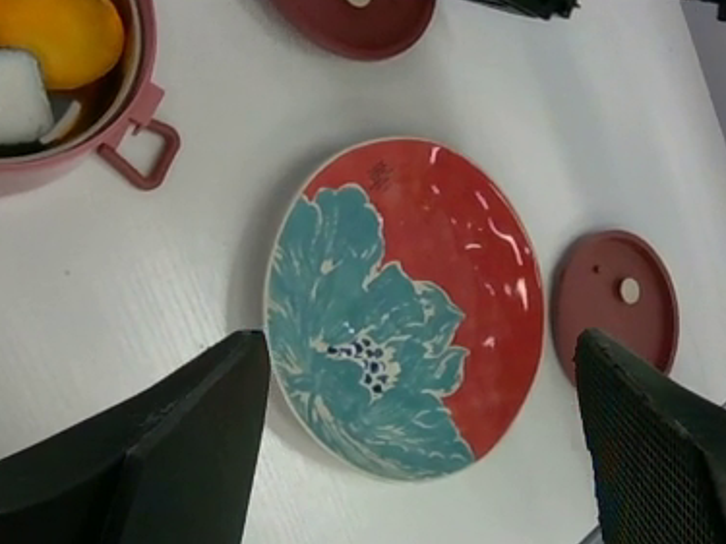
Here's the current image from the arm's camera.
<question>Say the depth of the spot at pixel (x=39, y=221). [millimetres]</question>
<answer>385 mm</answer>
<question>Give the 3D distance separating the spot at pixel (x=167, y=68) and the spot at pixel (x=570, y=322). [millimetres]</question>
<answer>342 mm</answer>
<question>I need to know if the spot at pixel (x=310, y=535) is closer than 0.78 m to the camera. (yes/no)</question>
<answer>yes</answer>
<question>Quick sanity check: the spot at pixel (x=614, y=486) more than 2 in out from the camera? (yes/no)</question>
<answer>yes</answer>
